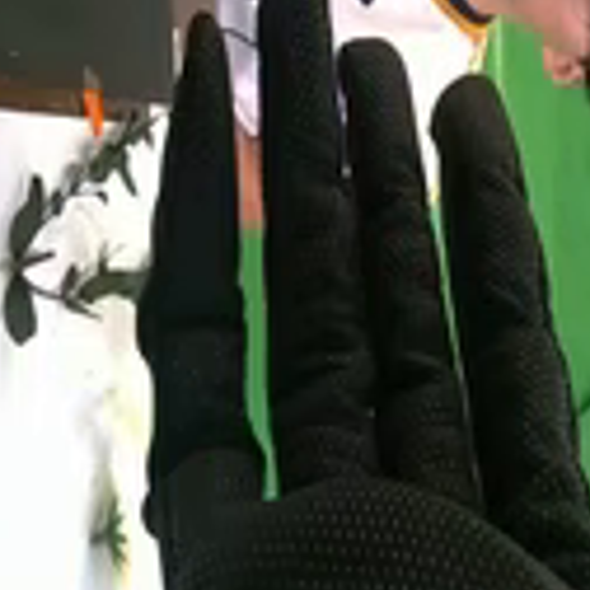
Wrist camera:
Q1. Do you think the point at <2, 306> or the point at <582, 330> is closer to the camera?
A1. point at <2, 306>

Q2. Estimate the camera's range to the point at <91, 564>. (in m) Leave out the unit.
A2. 0.242

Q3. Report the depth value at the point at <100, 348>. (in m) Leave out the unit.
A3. 0.257

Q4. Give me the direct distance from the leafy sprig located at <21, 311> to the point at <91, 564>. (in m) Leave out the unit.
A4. 0.073

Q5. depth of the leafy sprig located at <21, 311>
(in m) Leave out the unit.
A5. 0.205

